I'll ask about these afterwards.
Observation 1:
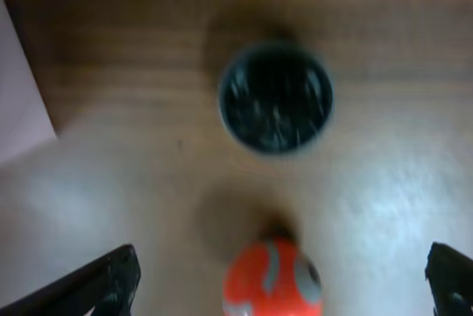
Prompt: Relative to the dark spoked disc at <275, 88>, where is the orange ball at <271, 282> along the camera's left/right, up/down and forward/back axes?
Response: Left 0.2 centimetres / down 9.4 centimetres / forward 1.9 centimetres.

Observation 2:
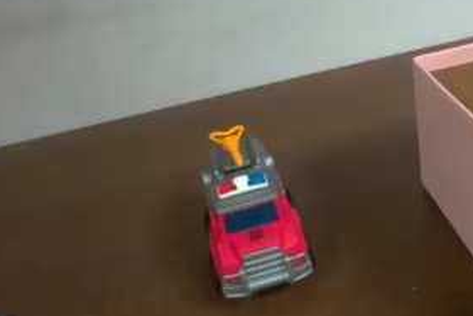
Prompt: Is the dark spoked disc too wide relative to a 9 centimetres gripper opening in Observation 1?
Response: No.

